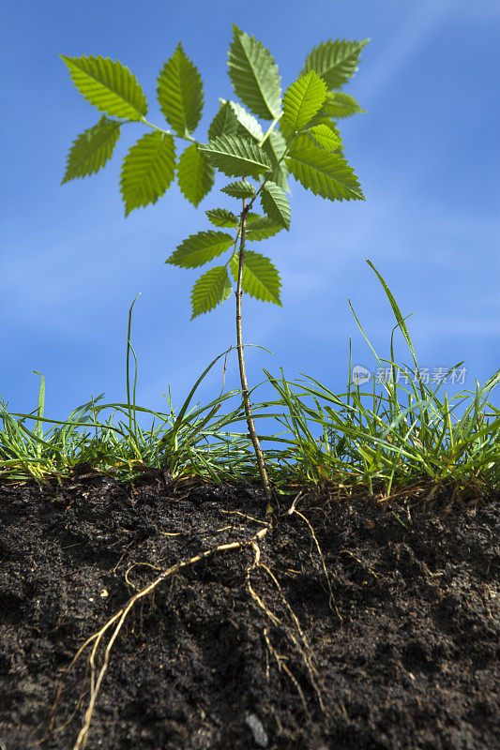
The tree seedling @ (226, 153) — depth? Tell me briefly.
Somewhere near 0.448 m.
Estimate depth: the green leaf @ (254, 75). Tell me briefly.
It's about 0.463 m away.
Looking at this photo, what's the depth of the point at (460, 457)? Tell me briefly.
The camera is 0.490 m from the point at (460, 457).
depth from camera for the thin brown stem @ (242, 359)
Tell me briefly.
Roughly 0.511 m from the viewpoint.
